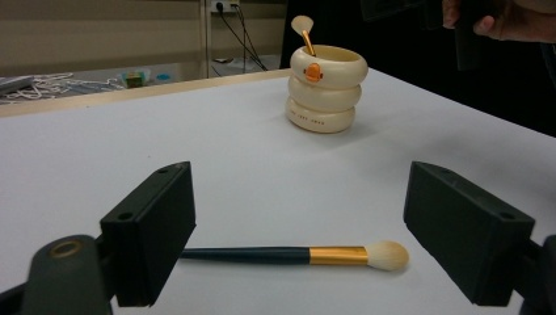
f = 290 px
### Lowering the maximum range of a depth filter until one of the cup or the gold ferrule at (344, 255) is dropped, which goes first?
The cup

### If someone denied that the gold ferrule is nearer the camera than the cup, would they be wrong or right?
Wrong

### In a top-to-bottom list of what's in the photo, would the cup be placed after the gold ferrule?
No

